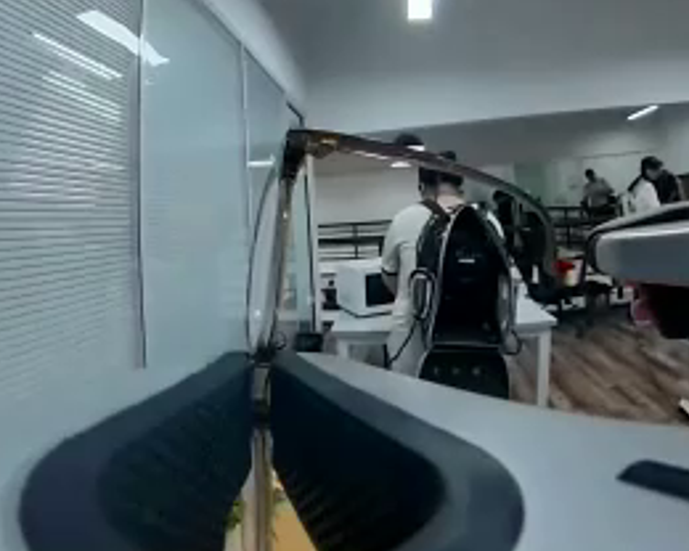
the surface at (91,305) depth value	3.3 ft
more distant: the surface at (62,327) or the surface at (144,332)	the surface at (144,332)
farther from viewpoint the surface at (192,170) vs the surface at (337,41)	the surface at (337,41)
